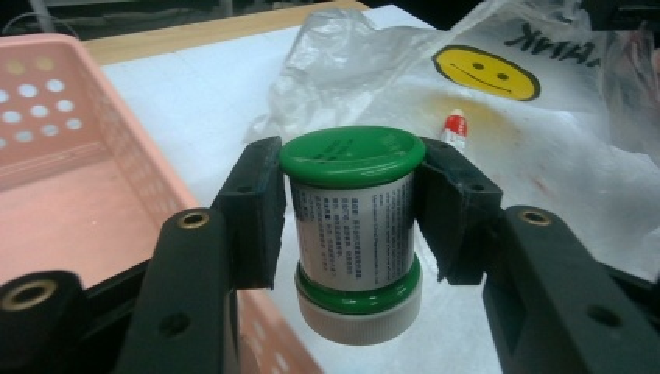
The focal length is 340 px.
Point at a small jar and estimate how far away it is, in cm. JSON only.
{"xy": [349, 165], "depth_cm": 7.3}
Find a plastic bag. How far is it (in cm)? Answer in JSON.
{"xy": [564, 136], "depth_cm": 39.9}
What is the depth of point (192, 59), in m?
0.378
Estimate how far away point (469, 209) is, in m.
0.065
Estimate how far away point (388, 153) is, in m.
0.078
